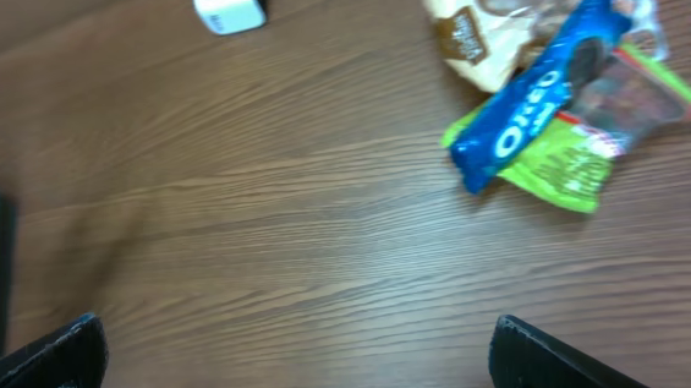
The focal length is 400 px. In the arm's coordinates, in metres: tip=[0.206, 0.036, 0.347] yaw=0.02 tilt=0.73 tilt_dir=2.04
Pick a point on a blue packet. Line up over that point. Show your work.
Blue packet: at (517, 111)
Going straight down, the gripper lands at: (419, 293)
Gap right in the picture ≈ 0.098 m
Gap up in the picture ≈ 0.155 m
Picture right, in the arm's axes = (cos(yaw), sin(yaw)) = (cos(0.02), sin(0.02)) = (1.000, 0.020)
Picture up, in the arm's axes = (-sin(yaw), cos(yaw)) = (-0.020, 1.000)
Move = gap right * picture right + gap up * picture up = 0.098 * (1.000, 0.020) + 0.155 * (-0.020, 1.000) = (0.095, 0.157) m
New position = tip + move = (0.206, 0.036) + (0.095, 0.157) = (0.301, 0.193) m
Length of the move = sqrt(0.095^2 + 0.157^2) = 0.184 m
Lined up to begin with (within 0.02 m)? 0.184 >= 0.02, so no
